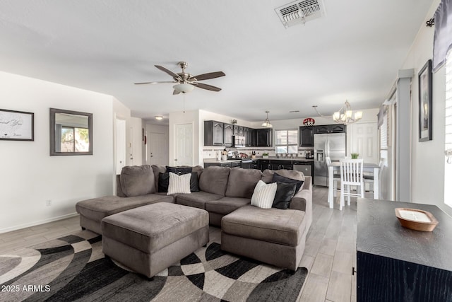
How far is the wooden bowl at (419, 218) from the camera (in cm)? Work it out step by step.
Edge pixels: (395, 215), (438, 222)
True size ≈ 22.9 cm
Size in the image = sqrt((438 - 395)^2 + (222 - 215)^2) = 44 px
Focal length ≈ 210 px
Distance = focal length * true size / size in the image = 210 * 22.9 / 44 = 109.3 cm
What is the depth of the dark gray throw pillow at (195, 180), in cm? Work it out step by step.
Edge pixels: (194, 171), (194, 191)
True size ≈ 37.2 cm
Size in the image = 191 - 171 = 20 px
Distance = focal length * true size / size in the image = 210 * 37.2 / 20 = 390.6 cm
